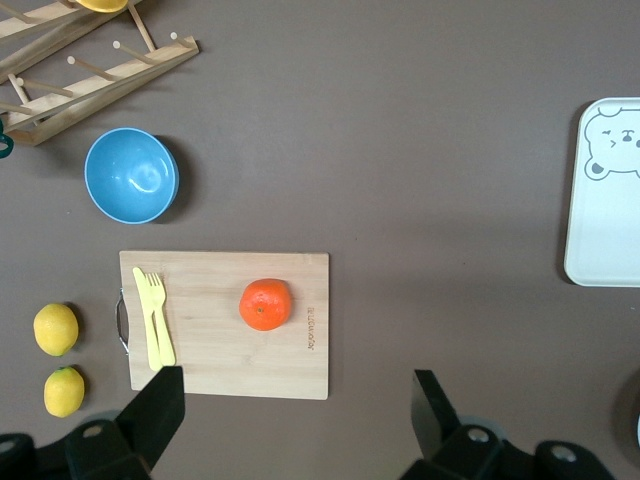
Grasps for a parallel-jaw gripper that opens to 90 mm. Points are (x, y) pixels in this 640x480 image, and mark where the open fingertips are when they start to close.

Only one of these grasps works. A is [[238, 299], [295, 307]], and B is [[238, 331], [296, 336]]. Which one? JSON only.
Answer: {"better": "A", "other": "slips"}

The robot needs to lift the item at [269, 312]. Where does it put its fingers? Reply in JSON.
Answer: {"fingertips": [[240, 286], [292, 319]]}

